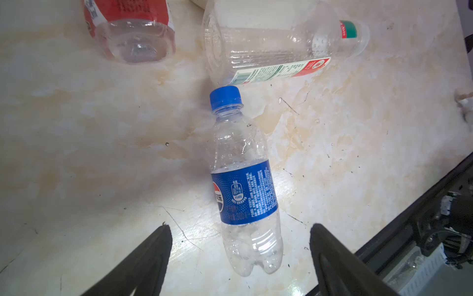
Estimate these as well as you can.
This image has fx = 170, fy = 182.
fingertip-to-blue bottle at 244,194 lateral offset: Right by 0.5cm
depth of the blue bottle at 244,194: 13.3cm
